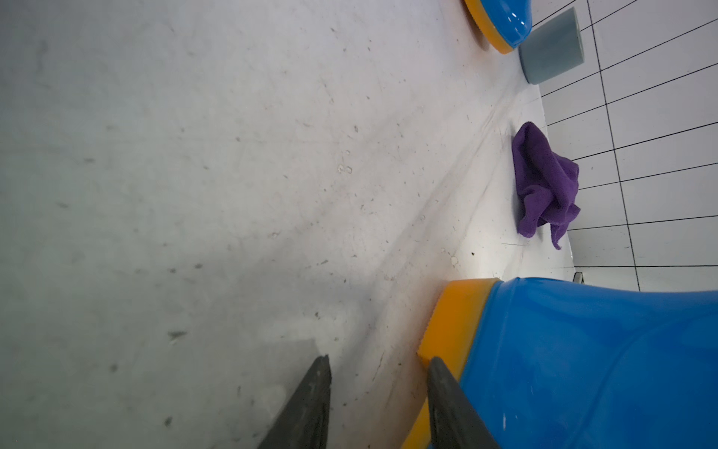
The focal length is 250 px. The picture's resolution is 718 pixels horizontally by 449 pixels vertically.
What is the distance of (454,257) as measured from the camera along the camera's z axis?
0.178 metres

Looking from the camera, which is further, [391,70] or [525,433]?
[391,70]

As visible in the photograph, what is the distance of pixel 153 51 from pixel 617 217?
0.732 metres

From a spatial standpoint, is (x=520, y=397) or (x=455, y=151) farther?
(x=455, y=151)

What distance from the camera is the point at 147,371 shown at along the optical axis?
63 millimetres

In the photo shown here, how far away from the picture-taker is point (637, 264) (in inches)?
20.22

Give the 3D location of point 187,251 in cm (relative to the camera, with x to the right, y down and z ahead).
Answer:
(-5.1, 0.7, 7.2)

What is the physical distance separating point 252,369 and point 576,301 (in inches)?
5.03

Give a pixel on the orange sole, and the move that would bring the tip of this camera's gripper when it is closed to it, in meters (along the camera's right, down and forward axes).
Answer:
(454, 322), offset (0.045, -0.004, 0.032)

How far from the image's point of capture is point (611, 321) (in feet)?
0.310

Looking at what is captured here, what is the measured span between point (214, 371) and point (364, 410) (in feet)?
0.211

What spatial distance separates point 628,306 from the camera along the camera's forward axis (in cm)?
9.6

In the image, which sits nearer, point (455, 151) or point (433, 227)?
point (433, 227)

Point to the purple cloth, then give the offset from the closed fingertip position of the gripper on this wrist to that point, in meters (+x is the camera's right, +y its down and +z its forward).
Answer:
(544, 182), offset (0.209, -0.096, 0.199)

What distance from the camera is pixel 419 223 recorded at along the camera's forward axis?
152 millimetres

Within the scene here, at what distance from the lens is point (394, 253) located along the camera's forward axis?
0.434 feet

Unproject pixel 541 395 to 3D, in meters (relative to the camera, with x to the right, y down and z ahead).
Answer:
(0.063, 0.057, 0.089)

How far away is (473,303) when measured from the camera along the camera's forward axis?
12.8cm

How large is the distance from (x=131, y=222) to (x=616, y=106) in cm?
71.7
